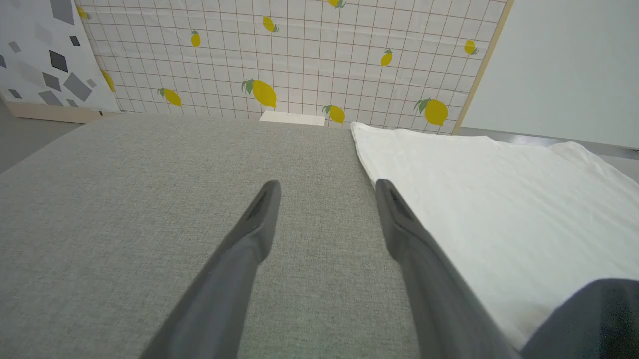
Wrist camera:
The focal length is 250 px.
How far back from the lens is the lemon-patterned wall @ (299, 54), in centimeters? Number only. 77
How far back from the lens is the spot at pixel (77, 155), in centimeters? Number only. 27
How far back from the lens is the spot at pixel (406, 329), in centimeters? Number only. 15
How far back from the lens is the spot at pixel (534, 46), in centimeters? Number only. 84
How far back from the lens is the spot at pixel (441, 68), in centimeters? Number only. 76
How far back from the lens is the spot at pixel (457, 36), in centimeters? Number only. 70
